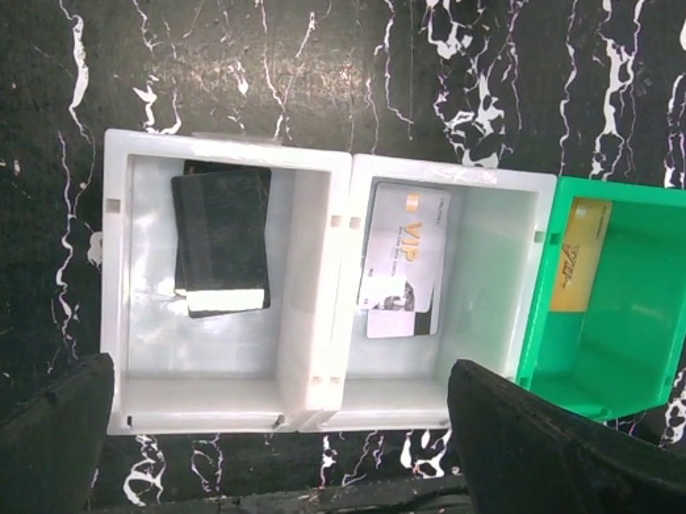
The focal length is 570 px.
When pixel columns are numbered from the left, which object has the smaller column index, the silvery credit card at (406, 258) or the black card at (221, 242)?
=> The black card
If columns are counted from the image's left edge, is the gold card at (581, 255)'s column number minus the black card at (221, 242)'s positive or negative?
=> Positive
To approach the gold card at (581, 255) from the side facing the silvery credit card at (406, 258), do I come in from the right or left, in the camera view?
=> Left
